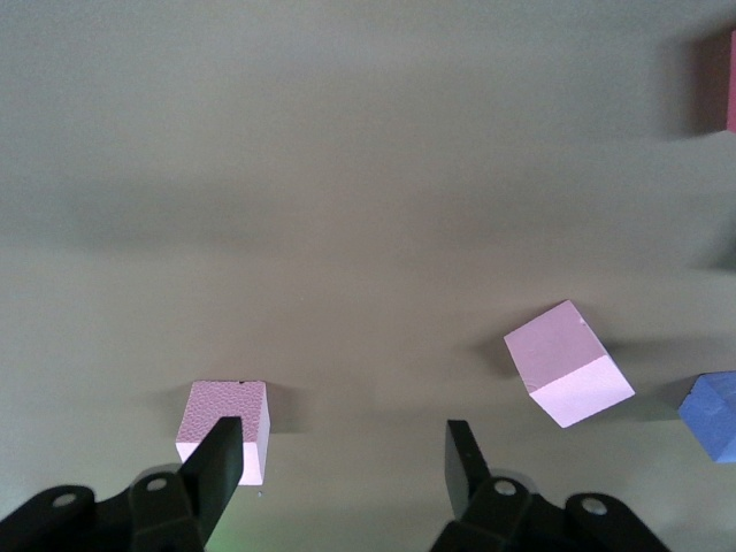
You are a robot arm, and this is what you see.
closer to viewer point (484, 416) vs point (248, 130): point (248, 130)
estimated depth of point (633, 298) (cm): 35.4
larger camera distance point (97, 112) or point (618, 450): point (618, 450)
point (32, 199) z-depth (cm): 26.8
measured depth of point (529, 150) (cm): 27.2
